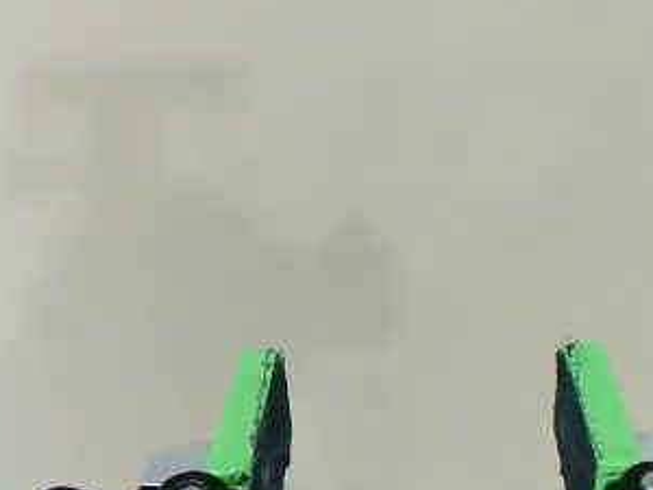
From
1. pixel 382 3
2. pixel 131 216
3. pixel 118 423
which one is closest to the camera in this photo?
pixel 382 3

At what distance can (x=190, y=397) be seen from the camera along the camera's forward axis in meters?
0.339

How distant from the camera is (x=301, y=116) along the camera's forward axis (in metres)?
0.307

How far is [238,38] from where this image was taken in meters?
0.298

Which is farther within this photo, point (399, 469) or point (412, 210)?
point (399, 469)

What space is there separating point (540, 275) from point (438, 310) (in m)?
0.046

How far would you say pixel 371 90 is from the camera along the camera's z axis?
12.01 inches

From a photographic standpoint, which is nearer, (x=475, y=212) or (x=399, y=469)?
(x=475, y=212)

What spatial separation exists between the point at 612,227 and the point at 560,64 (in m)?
0.075

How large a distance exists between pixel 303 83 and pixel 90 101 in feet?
0.283

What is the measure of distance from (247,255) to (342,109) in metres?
0.071

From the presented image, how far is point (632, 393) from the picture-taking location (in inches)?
13.63

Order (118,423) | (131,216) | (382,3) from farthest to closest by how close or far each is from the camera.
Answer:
(118,423) > (131,216) > (382,3)

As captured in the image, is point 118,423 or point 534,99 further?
point 118,423

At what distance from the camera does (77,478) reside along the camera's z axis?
0.350m

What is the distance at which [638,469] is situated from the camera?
108mm

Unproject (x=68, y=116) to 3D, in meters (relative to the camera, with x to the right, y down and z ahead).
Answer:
(-0.105, -0.050, 0.304)

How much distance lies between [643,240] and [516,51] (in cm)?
10.1

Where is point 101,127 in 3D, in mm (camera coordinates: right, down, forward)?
(-91, -46, 306)

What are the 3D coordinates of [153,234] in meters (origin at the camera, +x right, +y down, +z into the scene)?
(-0.071, -0.004, 0.318)

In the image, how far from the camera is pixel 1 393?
0.337 metres

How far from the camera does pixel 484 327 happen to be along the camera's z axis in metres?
0.334

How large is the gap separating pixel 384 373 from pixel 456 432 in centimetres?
4.5
